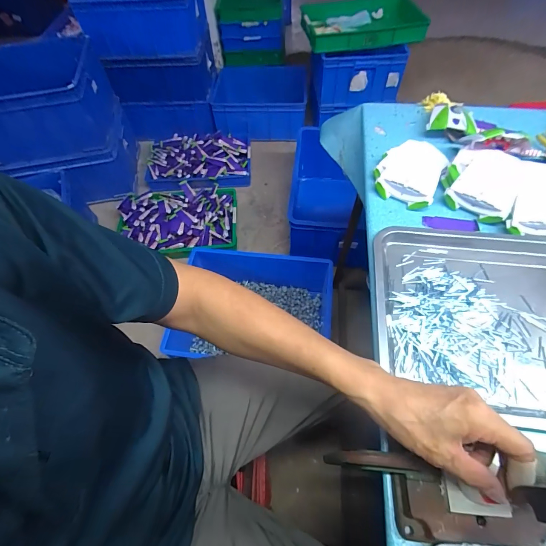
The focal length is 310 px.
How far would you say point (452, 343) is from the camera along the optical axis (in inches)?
16.55

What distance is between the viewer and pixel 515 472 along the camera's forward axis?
0.261 metres

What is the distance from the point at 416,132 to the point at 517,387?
51.3 centimetres

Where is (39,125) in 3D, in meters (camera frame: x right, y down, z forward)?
(-0.924, -0.582, 1.224)

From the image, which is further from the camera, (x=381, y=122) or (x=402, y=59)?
(x=402, y=59)

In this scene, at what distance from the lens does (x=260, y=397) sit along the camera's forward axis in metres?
0.535

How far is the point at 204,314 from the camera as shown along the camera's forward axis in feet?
1.151

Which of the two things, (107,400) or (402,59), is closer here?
(107,400)

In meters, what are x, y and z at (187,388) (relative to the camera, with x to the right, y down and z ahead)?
(-0.134, 0.181, 0.485)

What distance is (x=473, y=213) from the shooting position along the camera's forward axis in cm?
53.3

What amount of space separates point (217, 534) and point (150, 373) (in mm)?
257

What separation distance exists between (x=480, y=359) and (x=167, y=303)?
16.02 inches

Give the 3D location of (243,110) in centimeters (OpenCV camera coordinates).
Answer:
(-15.1, -82.6, 157.7)

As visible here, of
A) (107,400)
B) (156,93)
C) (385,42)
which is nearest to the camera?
(107,400)

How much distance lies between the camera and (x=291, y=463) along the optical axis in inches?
37.88

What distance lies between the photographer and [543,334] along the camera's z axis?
42.9 centimetres

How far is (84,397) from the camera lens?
24.5cm

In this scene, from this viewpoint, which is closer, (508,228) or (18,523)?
(18,523)

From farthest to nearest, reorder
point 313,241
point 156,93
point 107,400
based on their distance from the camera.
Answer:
point 156,93 → point 313,241 → point 107,400

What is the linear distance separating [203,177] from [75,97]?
57.5cm

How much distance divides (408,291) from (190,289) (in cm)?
32.1

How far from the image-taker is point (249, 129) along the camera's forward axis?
1632mm

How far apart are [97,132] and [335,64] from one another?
42.63 inches
